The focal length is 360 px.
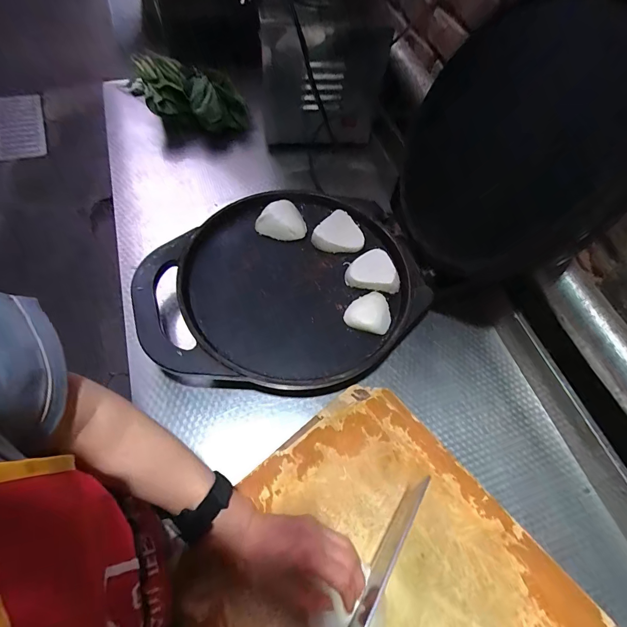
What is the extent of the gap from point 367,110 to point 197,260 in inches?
19.77

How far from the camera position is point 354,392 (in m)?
0.55

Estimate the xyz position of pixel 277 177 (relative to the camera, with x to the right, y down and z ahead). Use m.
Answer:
(-0.078, -0.297, 0.787)

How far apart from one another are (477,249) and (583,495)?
15.04 inches

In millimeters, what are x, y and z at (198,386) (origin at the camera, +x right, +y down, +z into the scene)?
(-170, 107, 533)

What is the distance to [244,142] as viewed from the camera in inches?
30.57

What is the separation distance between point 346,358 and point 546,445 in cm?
33.0

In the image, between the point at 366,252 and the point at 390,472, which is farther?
the point at 366,252

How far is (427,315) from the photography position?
0.62 metres

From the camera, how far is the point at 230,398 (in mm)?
532

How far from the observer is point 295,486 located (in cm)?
47.8

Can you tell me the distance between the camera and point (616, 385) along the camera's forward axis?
1.534 feet

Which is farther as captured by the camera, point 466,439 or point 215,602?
point 466,439

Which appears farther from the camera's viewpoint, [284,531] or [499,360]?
[499,360]

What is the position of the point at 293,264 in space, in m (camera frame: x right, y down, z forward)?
(-0.034, -0.082, 0.607)

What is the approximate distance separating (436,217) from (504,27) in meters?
0.25

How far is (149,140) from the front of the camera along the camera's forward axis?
784mm

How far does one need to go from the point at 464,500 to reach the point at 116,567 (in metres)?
0.41

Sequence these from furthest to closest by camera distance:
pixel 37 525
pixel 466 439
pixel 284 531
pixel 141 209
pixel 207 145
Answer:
pixel 207 145 > pixel 141 209 > pixel 466 439 > pixel 284 531 > pixel 37 525

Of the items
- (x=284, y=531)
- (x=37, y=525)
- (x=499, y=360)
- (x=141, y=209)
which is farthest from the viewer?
(x=141, y=209)

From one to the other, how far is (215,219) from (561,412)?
24.80 inches

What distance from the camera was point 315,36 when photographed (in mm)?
723

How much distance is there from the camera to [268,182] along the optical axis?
2.569ft
